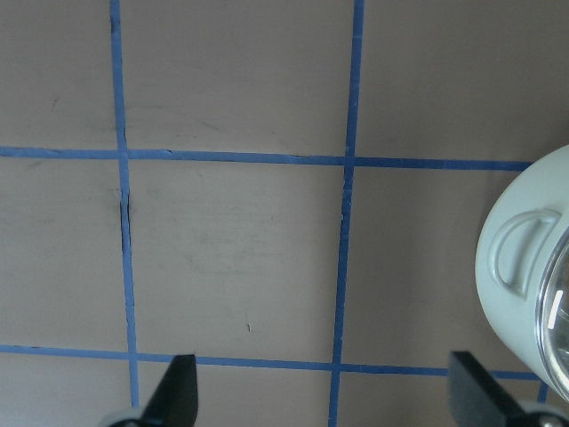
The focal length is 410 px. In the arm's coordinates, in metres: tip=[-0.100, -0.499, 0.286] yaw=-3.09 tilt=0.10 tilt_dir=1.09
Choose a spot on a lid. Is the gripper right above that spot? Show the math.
Lid: pixel (554, 297)
Going straight down, the gripper lands at: (312, 216)
Gap right in the picture ≈ 0.189 m
Gap up in the picture ≈ -0.041 m
Picture right, in the arm's axes = (cos(yaw), sin(yaw)) = (cos(-3.09), sin(-3.09)) = (-0.999, -0.052)
Picture up, in the arm's axes = (-sin(yaw), cos(yaw)) = (0.052, -0.999)
Move = gap right × picture right + gap up × picture up = 0.189 × (-0.999, -0.052) + (-0.041) × (0.052, -0.999) = (-0.191, 0.031) m
New position = tip + move = (-0.100, -0.499) + (-0.191, 0.031) = (-0.291, -0.468) m
Distance to move = √((-0.191)² + 0.031²) = 0.193 m
Lined up (within 0.02 m)? 0.193 ≥ 0.02, so no
